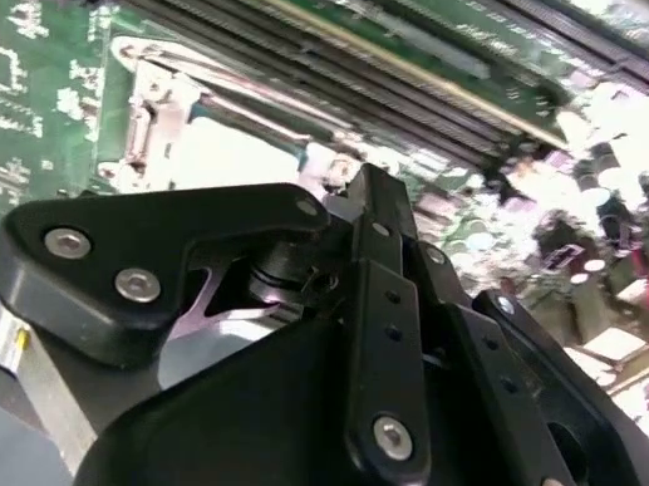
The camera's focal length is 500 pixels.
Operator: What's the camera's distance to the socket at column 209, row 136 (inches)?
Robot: Maybe 6.8 in.
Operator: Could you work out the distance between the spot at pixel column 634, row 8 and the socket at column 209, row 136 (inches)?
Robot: roughly 5.2 in
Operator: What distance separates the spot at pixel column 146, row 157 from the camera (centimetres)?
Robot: The depth is 18.5 cm.
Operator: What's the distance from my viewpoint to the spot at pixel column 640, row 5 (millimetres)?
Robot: The camera is 127 mm from the spot at pixel column 640, row 5.
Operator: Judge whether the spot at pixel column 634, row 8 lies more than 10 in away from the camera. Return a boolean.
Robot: false
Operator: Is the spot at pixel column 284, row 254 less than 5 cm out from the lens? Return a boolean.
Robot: false
